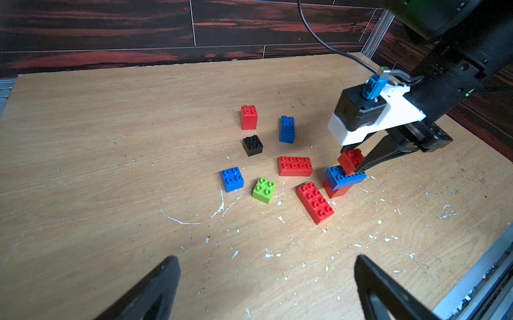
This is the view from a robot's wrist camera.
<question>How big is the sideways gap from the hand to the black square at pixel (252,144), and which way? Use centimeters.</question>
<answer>1.7 centimeters left</answer>
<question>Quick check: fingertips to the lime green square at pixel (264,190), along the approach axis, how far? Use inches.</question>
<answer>7.5 inches</answer>
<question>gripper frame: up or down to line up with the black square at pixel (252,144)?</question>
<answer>down</answer>
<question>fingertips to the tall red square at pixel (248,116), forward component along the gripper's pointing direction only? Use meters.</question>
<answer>0.317 meters</answer>
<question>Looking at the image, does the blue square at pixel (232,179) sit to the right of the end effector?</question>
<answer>nope</answer>
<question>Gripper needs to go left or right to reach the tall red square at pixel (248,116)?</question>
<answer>left</answer>
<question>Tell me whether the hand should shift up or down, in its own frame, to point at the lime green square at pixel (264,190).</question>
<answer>down</answer>
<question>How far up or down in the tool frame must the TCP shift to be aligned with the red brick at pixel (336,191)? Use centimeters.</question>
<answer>10.2 centimeters down</answer>
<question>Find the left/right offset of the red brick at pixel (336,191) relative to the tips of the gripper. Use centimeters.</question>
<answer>13.3 centimeters right</answer>
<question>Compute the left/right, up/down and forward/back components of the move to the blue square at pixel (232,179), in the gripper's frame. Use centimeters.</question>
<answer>5.1 centimeters left; 7.7 centimeters down; 20.0 centimeters forward</answer>
